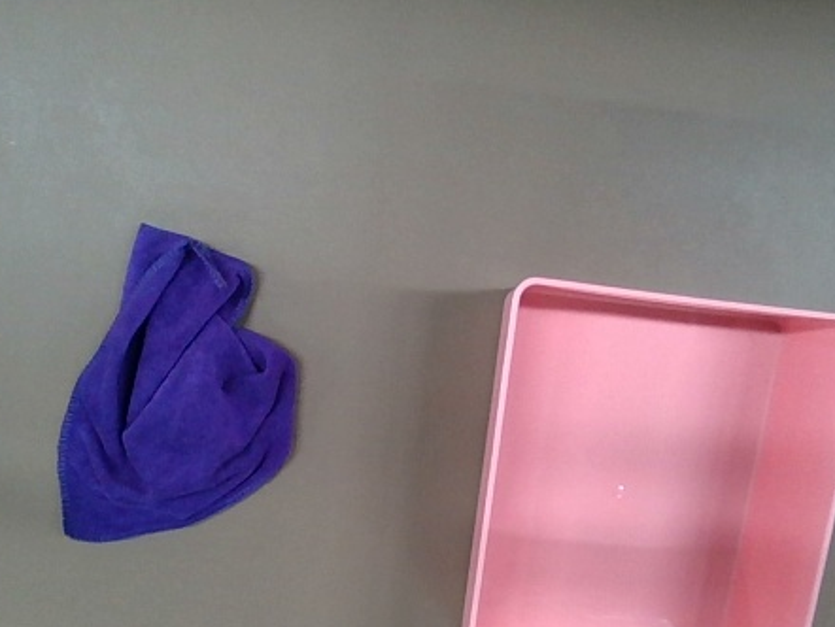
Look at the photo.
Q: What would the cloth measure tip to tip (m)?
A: 0.234 meters, roughly.
